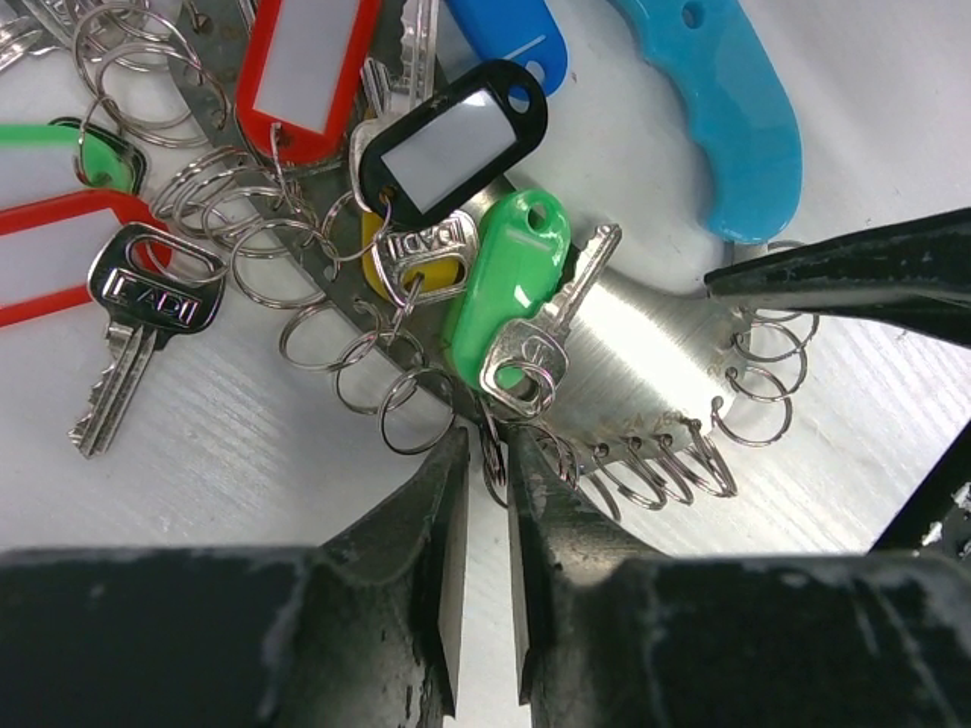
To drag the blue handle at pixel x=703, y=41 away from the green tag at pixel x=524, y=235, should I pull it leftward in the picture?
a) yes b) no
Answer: b
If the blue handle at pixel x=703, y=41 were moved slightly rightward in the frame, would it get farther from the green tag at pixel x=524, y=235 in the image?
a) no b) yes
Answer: b
